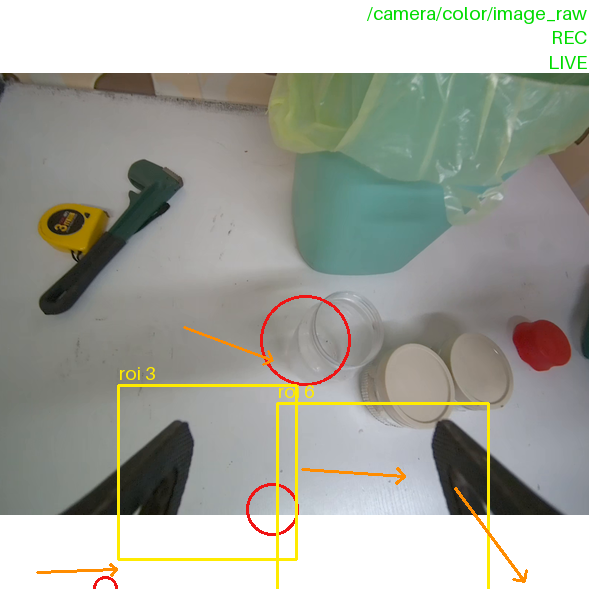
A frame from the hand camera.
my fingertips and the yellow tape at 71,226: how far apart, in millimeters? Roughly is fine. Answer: Approximately 368 millimeters.
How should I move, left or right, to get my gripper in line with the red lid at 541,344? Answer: Right.
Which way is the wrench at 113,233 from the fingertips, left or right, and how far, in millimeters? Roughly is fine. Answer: Left 249 millimeters.
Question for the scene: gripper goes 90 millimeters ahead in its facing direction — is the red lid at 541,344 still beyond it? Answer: Yes.
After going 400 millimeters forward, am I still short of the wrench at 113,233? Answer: No.
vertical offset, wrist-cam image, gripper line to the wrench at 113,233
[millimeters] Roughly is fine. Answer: Up 11 millimeters.
